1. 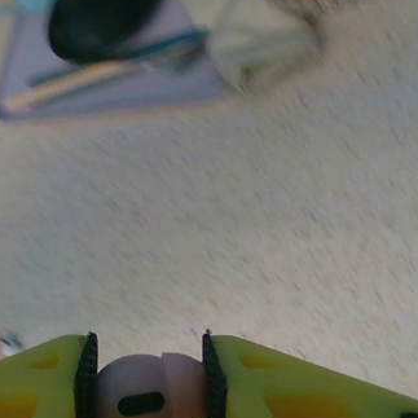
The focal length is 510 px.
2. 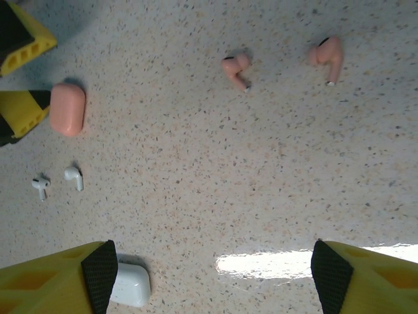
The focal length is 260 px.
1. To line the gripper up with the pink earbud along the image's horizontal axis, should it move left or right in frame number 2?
Right.
